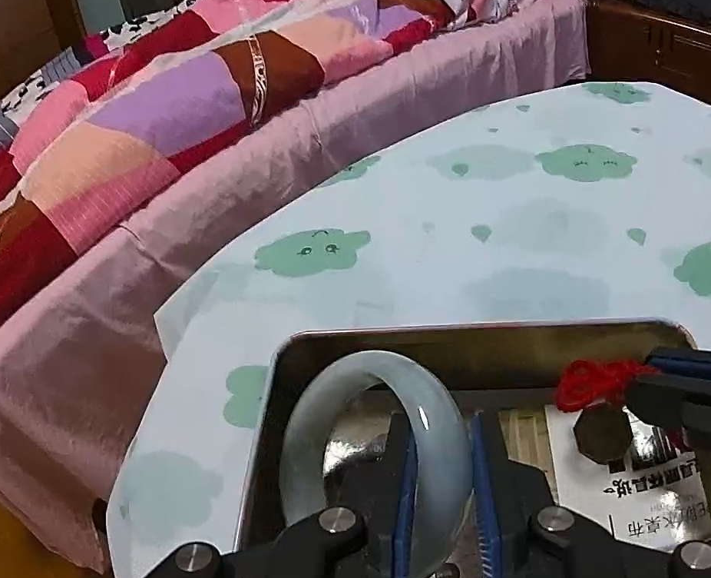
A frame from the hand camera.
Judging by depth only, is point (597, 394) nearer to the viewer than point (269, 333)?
yes
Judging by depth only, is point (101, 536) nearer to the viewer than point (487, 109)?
no
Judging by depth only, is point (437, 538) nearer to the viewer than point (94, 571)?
yes
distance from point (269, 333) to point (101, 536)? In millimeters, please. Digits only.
772
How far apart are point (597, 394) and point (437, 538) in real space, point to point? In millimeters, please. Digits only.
71
